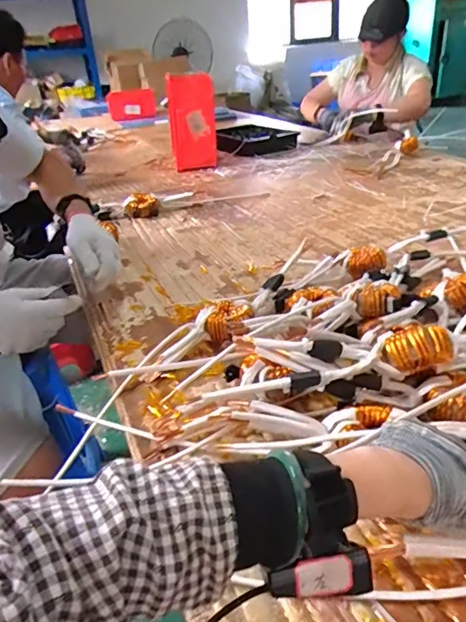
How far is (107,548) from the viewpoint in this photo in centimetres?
22.4

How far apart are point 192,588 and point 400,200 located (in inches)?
42.61

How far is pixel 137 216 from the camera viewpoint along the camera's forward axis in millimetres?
1195

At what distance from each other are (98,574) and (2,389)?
63.7 cm

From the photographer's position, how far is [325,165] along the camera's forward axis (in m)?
1.496

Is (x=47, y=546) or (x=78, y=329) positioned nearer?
(x=47, y=546)

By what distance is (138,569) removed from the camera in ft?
0.780

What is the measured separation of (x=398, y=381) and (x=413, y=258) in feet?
1.212

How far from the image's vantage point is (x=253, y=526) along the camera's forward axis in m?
0.292

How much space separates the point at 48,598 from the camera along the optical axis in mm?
206

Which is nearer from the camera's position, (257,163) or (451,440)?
(451,440)

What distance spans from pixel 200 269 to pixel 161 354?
12.19 inches

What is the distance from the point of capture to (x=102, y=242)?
79.0 cm

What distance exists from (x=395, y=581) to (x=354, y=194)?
1.020 m

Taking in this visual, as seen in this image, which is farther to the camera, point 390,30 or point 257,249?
point 390,30

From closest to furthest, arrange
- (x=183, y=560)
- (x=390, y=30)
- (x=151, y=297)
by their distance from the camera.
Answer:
(x=183, y=560) → (x=151, y=297) → (x=390, y=30)

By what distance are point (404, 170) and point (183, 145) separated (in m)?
0.694

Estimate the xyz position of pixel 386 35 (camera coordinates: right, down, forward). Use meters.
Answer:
(0.616, -1.105, 1.893)

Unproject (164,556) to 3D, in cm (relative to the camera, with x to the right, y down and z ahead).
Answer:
(-3.5, 12.6, 24.2)

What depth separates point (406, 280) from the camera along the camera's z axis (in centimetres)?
76.2

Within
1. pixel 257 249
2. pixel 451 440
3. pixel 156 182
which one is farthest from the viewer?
pixel 156 182

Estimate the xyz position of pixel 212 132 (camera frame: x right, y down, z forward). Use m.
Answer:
(-0.068, -0.588, 1.552)

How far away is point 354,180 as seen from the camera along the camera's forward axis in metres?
1.342
